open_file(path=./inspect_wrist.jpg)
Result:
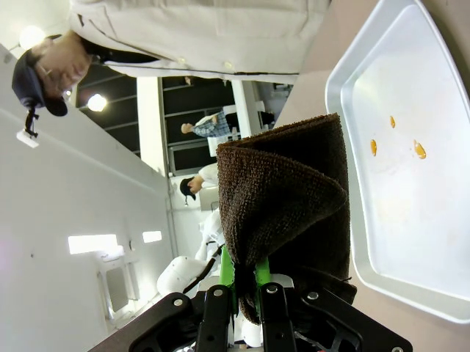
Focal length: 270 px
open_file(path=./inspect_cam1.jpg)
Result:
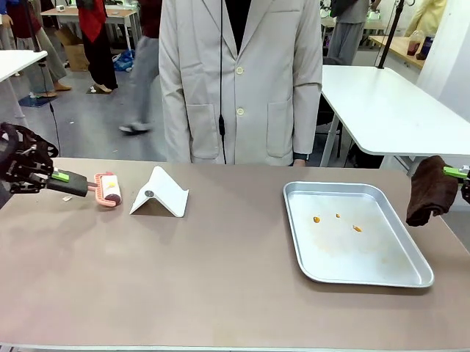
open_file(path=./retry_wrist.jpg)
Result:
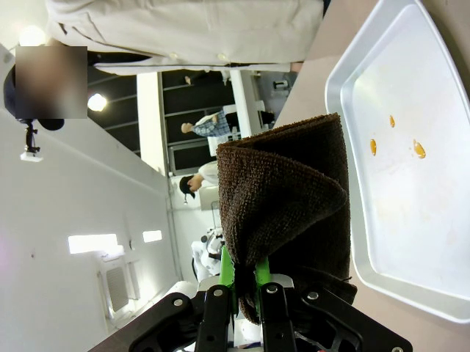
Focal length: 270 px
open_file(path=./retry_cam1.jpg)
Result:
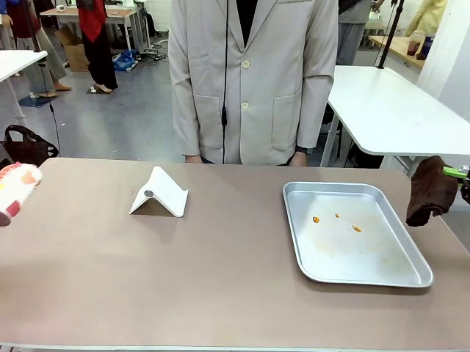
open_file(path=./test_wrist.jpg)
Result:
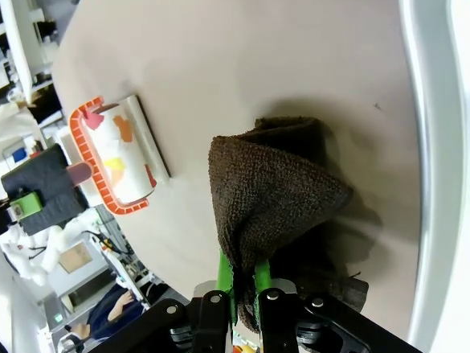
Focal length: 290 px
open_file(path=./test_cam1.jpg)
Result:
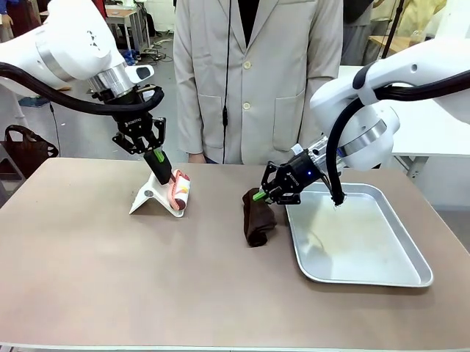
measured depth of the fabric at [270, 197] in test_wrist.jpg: 0.123 meters
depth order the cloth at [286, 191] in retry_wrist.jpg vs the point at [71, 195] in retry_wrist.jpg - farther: The point at [71, 195] in retry_wrist.jpg
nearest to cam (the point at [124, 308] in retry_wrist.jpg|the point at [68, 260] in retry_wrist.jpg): The point at [68, 260] in retry_wrist.jpg
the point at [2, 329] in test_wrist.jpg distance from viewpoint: 2.400 meters
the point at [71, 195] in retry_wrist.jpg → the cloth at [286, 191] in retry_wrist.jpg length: 2.686 meters
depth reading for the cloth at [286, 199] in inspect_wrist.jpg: 0.120 meters
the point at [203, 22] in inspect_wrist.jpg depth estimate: 0.507 meters
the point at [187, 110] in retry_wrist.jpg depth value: 5.766 meters
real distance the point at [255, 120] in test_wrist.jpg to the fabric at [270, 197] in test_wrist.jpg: 0.090 meters
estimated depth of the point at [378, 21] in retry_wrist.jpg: 0.255 meters
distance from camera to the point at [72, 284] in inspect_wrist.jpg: 1.963 meters
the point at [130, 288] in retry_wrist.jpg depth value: 3.107 meters
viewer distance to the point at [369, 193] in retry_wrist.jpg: 0.402 meters
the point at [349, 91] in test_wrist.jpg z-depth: 0.139 meters
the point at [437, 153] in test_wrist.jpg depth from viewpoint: 0.096 meters
